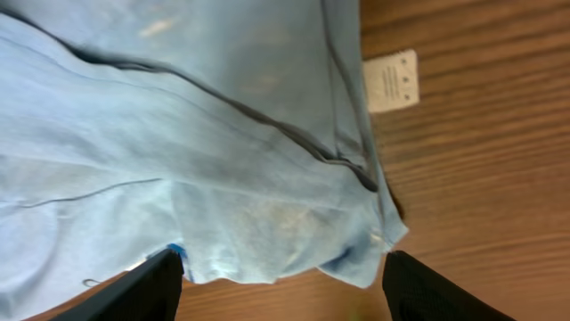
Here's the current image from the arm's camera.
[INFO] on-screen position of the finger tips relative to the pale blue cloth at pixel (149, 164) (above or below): below
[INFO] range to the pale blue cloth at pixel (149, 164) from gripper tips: 10.7 centimetres
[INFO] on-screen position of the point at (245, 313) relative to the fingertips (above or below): below
